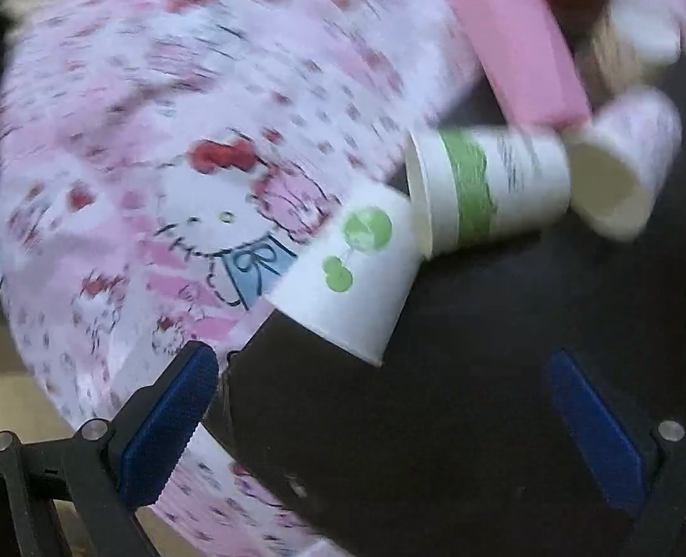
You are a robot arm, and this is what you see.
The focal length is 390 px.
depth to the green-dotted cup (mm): 188
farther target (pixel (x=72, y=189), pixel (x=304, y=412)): pixel (x=72, y=189)
